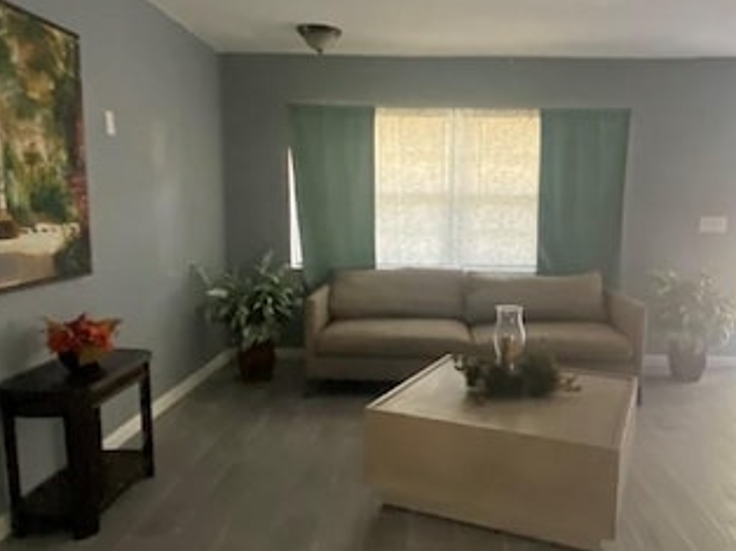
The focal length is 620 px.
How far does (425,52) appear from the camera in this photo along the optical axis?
466 centimetres

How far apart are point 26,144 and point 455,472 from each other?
2.10 meters

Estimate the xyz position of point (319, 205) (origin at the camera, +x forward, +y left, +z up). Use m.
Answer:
(4.90, 0.35, 0.54)

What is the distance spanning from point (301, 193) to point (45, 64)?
94.2 inches

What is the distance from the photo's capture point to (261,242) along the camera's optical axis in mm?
5045

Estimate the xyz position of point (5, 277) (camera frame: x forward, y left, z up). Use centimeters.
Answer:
(243, 133, -1)

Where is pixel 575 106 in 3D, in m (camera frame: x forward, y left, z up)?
(4.68, -1.62, 1.29)

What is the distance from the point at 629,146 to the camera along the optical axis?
15.3ft

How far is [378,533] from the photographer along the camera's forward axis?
243 centimetres

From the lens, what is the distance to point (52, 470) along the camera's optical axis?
2.79m

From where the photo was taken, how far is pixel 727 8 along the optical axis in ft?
10.9

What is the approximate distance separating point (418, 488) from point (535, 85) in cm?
341

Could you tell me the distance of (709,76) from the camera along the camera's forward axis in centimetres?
457

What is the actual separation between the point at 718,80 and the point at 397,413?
387cm

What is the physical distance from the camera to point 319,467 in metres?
3.05

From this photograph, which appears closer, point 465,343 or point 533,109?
point 465,343

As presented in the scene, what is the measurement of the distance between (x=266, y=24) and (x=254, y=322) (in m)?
1.94

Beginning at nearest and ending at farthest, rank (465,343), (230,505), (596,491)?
1. (596,491)
2. (230,505)
3. (465,343)

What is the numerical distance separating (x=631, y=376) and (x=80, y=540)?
3167 millimetres

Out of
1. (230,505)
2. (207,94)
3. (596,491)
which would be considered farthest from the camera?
(207,94)

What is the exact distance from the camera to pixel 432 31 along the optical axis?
4.05 metres

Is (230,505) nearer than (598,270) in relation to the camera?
Yes

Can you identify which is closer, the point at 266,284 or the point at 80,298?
the point at 80,298
